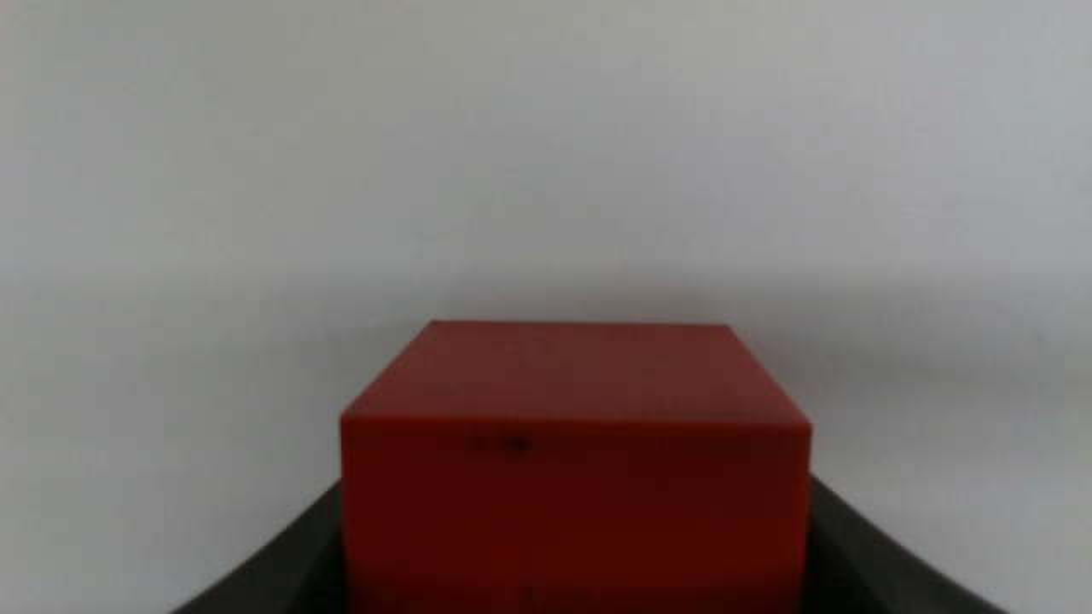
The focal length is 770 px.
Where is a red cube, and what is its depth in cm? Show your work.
Location: (574, 454)
Edges: (343, 468), (807, 468)
Span in the image = 807 - 343 = 464 px
True span: about 5.4 cm
Distance = focal length * true span / span in the image = 770 * 5.4 / 464 = 9.0 cm
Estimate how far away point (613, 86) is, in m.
0.126
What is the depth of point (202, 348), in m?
0.133
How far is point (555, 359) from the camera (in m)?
0.112
